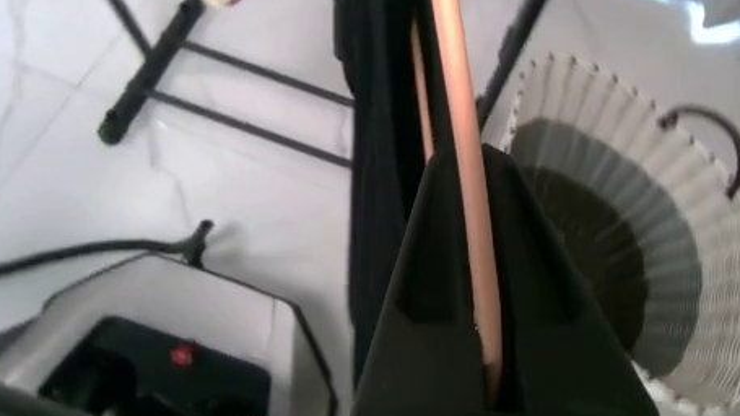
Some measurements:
is the camera less than 170 centimeters away from the spot at pixel (583, 17)
Answer yes or no.
Answer: yes
which of the spot at pixel (103, 329) and the spot at pixel (329, 194) does the camera see from farther away
Answer: The spot at pixel (329, 194) is further.
Depth estimate for the spot at pixel (171, 103), please.
Answer: About 118.1 centimeters from the camera.
As seen in the photo, which lies farther from the camera: the spot at pixel (184, 194) or the spot at pixel (667, 199)?
Answer: It's the spot at pixel (184, 194).
